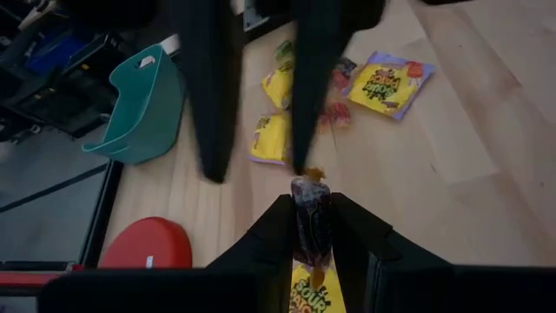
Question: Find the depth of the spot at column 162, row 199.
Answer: 0.423 metres.

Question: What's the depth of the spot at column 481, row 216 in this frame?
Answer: 0.230 metres.

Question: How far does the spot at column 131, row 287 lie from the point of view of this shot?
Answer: 0.035 metres.

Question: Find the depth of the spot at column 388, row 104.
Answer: 0.309 metres.

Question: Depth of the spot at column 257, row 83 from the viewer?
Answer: 0.447 metres.

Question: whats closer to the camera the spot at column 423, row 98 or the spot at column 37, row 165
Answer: The spot at column 423, row 98.

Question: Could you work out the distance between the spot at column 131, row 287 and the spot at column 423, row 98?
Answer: 0.330 metres.

